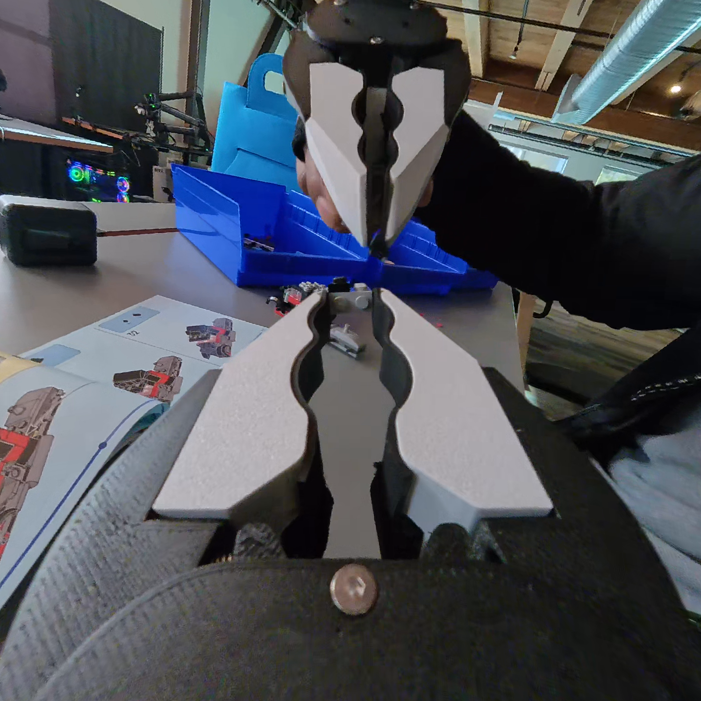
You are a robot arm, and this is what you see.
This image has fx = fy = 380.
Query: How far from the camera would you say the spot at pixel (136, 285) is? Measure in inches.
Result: It's roughly 16 inches from the lens.
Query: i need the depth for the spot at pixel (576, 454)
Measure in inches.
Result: Its depth is about 3 inches.
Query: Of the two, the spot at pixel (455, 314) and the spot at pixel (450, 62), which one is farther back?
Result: The spot at pixel (455, 314) sits farther back.
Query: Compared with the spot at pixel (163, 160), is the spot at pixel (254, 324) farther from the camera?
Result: No.
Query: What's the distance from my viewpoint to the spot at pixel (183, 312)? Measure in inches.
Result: Approximately 15 inches.
